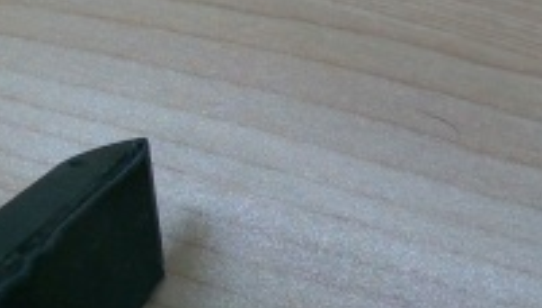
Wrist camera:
(1) Depth reading at the surface at 327,33, in centimeters?
Solution: 11.6
(2) the depth at the surface at 467,104, in centimeters?
Solution: 10.5
(3) What depth would a depth sensor at the camera report for the surface at 505,98, in centimeters?
Solution: 10.4
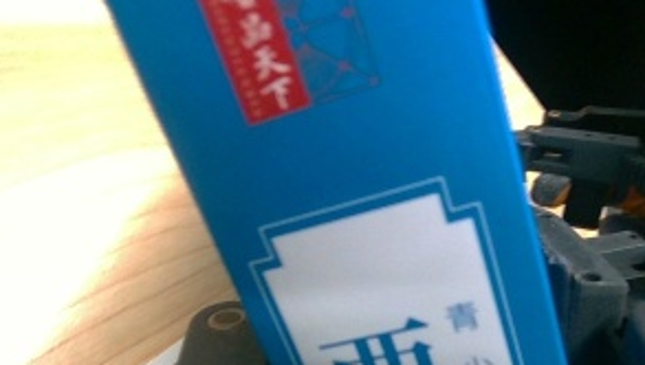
(4) Depth reading at the surface at 377,139, in centimeters?
Solution: 4.9
(5) the depth at the surface at 58,258, in centimeters?
Solution: 14.5
(6) What depth would a depth sensor at the camera report for the surface at 36,339, in centimeters?
Solution: 13.2
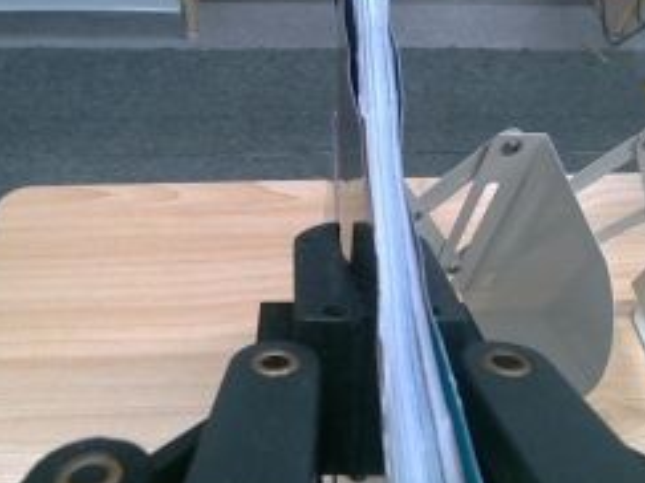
(7) Depth reading at the surface at 80,147, in centimeters?
Solution: 127.5
(8) the depth at the surface at 224,285, in centimeters?
Solution: 37.5
(9) What depth would a depth sensor at the camera report for the surface at 293,163, in centimeters?
Solution: 127.8
